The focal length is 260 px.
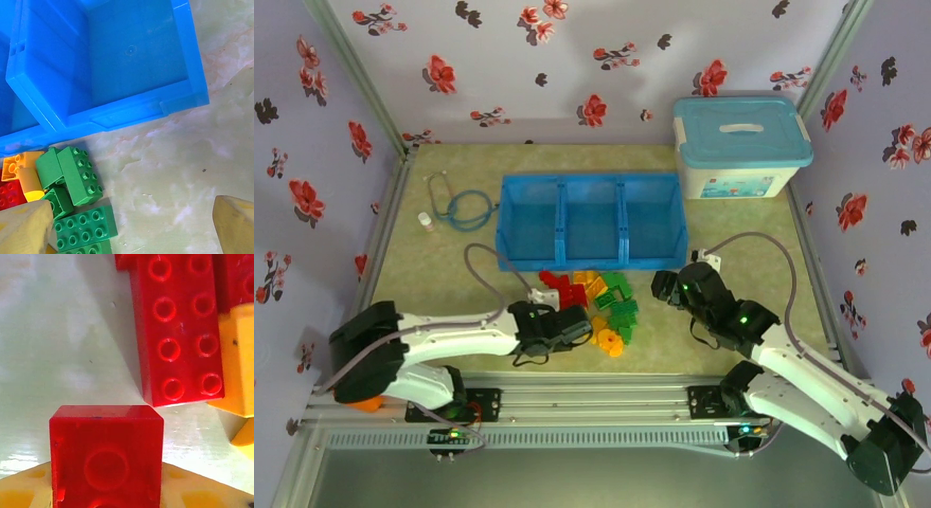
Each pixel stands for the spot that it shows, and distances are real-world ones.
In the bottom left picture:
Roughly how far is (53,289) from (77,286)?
1.1cm

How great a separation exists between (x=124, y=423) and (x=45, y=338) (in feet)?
0.24

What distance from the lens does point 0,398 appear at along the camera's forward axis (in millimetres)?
116

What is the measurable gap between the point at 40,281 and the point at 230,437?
0.399ft

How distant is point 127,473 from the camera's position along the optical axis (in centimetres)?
6.5

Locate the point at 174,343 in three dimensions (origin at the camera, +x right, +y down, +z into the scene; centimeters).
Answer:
(1.9, -1.5, 10.4)

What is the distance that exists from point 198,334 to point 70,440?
0.07 meters

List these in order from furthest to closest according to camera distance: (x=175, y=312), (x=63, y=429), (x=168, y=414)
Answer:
(x=168, y=414), (x=175, y=312), (x=63, y=429)

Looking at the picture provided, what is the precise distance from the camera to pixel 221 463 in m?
0.14

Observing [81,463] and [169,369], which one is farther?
[169,369]

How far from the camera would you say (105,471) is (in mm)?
66

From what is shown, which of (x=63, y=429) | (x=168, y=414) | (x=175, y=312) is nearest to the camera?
(x=63, y=429)

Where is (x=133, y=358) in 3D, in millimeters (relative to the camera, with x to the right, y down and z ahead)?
(3, -11, 125)

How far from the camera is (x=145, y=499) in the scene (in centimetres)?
6.7

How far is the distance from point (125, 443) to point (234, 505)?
0.097 ft

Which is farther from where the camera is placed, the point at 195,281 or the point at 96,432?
the point at 195,281

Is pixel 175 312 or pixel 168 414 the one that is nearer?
pixel 175 312

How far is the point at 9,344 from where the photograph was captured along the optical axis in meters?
0.12

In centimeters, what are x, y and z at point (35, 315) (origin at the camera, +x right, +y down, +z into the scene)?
(-4.3, -3.1, 11.6)

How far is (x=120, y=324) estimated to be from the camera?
0.12 metres

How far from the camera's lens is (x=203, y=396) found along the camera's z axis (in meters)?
0.11

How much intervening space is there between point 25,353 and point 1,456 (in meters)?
0.05

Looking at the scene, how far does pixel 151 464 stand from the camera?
6.7 centimetres
